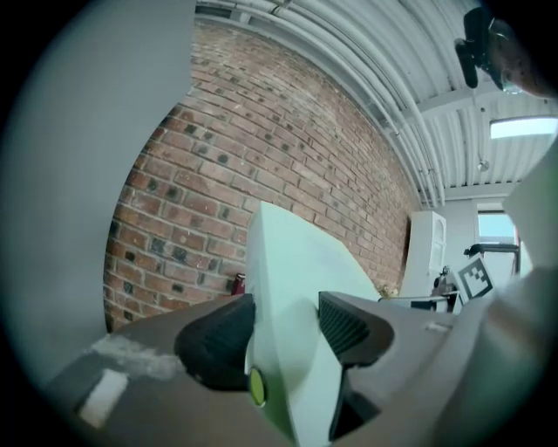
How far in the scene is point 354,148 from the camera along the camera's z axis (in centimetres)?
73.3

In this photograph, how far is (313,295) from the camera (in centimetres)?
10.4

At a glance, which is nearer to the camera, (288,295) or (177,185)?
(288,295)

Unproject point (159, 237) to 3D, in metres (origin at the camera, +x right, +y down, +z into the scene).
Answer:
(-0.374, 0.037, 0.320)

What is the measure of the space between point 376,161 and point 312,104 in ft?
2.222

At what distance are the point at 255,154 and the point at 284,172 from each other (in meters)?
0.131

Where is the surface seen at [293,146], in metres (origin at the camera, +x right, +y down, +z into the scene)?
(0.052, -0.350, 0.527)

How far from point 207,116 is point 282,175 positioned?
372 millimetres

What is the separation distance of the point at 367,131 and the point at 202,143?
1.209 meters

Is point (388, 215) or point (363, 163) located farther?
point (388, 215)

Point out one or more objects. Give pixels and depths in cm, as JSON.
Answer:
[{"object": "folder", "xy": [291, 288], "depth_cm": 10.1}]

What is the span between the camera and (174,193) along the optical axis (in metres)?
0.341

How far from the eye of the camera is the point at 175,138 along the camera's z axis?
0.327 meters

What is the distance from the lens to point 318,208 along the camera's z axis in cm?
58.5

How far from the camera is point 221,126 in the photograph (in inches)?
15.49

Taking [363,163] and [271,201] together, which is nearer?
[271,201]

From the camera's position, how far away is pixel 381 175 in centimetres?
90.0

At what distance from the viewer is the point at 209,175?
38.8 cm
